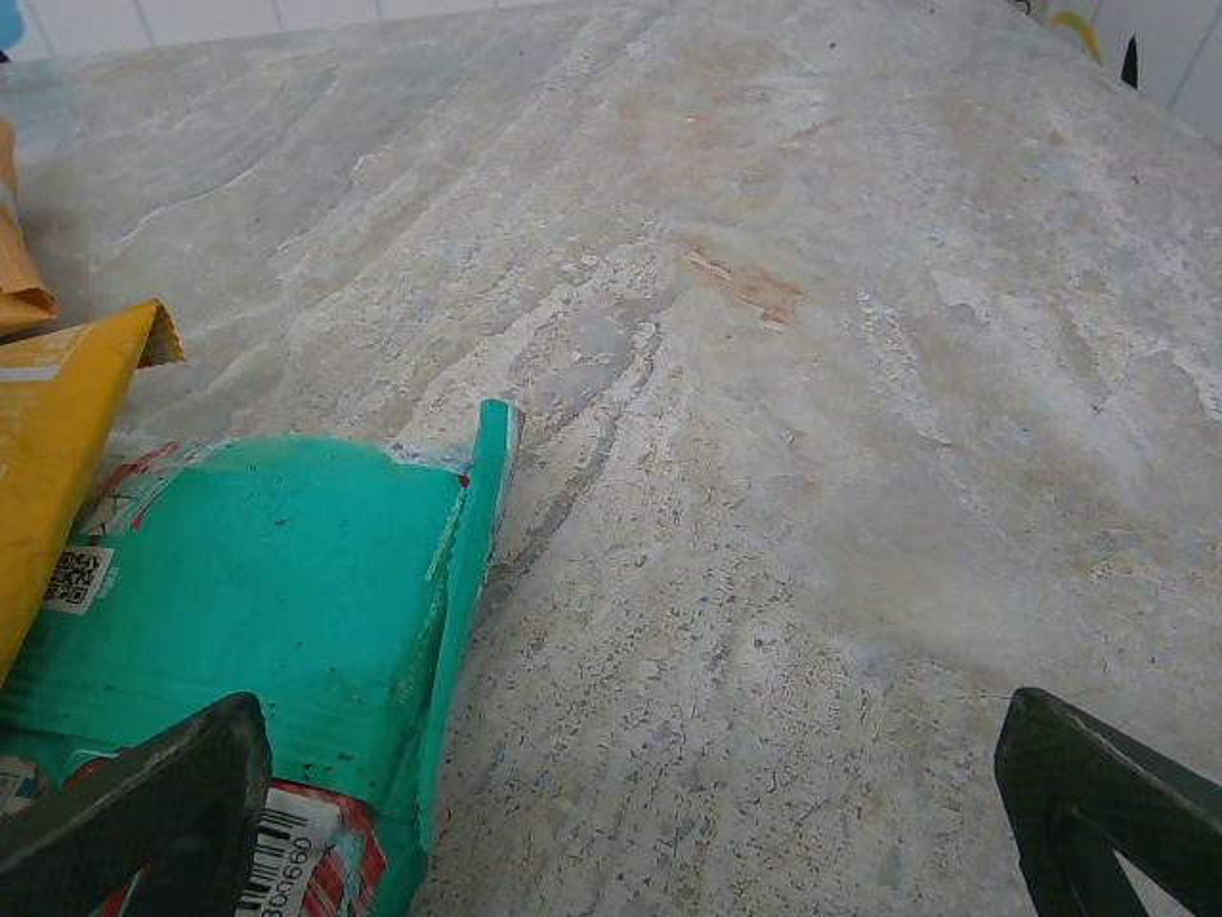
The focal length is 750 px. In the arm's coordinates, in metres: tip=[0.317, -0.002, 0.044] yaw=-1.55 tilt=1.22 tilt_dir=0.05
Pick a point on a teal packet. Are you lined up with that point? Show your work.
Teal packet: pixel (249, 574)
Going straight down, the gripper lands at: (649, 831)
Offset right in the picture: about -0.064 m
Offset up in the picture: about 0.031 m
Picture right, in the arm's axes = (cos(yaw), sin(yaw)) = (cos(-1.55), sin(-1.55)) = (0.021, -1.000)
Picture up, in the arm's axes = (-sin(yaw), cos(yaw)) = (1.000, 0.021)
Move = offset right * picture right + offset up * picture up = -0.064 * (0.021, -1.000) + 0.031 * (1.000, 0.021) = (0.030, 0.065) m
Goal = tip + move = (0.317, -0.002) + (0.030, 0.065) = (0.347, 0.063) m
Length of the move = sqrt(0.030^2 + 0.065^2) = 0.072 m
Lined up (within 0.02 m)? 0.072 >= 0.02, so no
